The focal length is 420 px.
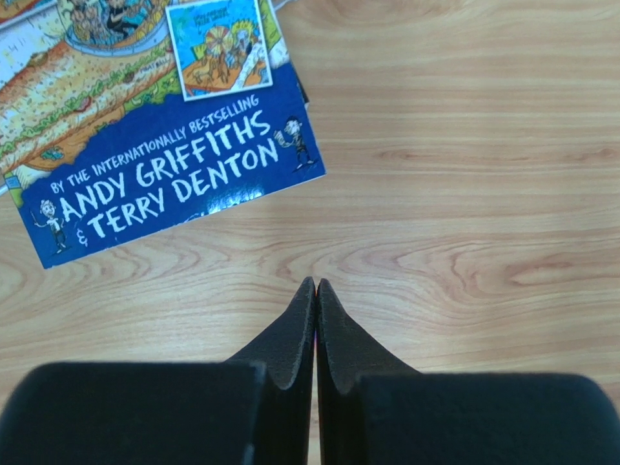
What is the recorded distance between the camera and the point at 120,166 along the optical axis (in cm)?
17.9

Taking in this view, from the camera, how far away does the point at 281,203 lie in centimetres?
26.2

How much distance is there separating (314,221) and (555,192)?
16.8cm

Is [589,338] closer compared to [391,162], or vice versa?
[391,162]

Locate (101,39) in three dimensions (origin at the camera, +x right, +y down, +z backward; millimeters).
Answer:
(-87, -81, -176)

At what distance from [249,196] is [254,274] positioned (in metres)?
0.092

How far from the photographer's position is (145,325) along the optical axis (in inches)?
10.18

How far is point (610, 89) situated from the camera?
281 mm

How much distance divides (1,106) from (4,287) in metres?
0.121

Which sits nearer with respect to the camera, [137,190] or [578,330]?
[137,190]

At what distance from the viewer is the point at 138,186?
18.0 cm

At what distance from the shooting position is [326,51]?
10.10 inches

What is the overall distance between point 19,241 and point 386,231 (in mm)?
221

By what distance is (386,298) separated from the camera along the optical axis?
0.276 metres

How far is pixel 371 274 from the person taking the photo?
27.3 cm

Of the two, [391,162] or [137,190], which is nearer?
[137,190]

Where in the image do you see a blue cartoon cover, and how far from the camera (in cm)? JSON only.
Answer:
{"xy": [142, 126], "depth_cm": 17.8}

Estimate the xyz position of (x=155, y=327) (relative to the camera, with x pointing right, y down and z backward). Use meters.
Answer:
(-0.095, 0.059, -0.259)
